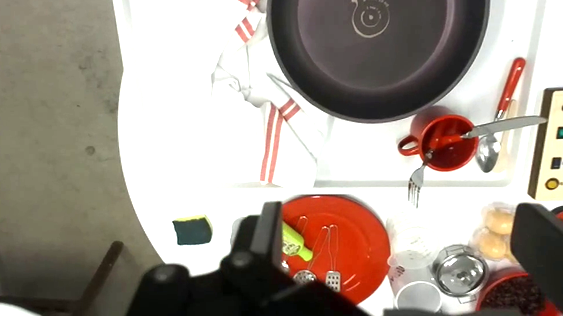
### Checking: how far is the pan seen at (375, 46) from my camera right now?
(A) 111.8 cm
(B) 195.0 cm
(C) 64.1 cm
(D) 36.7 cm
C

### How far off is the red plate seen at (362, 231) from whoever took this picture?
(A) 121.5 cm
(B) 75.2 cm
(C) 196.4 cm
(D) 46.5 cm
B

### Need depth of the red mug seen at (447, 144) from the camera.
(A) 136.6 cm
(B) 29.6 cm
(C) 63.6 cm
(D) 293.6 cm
C

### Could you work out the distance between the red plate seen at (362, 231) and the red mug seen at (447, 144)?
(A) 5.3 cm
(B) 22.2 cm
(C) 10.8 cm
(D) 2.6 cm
B

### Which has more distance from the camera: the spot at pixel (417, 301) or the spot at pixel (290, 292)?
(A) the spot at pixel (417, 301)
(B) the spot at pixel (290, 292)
A

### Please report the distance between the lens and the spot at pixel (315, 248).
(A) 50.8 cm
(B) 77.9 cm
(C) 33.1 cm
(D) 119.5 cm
B

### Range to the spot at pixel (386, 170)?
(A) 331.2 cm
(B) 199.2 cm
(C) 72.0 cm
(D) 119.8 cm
C

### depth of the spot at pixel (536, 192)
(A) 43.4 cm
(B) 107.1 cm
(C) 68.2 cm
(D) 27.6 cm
C

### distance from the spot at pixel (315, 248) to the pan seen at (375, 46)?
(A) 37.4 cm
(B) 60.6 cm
A

